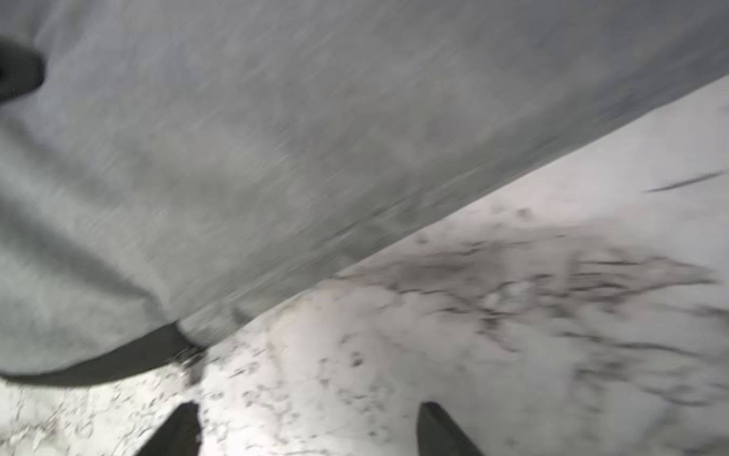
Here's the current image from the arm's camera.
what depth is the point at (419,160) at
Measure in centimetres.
13.2 centimetres
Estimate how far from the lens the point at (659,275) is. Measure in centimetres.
13.7 centimetres
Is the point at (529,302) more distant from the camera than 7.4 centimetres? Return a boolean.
true
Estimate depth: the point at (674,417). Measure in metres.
0.129 metres
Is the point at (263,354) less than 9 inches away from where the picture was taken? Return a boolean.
true
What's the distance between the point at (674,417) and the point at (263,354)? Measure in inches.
5.7 inches
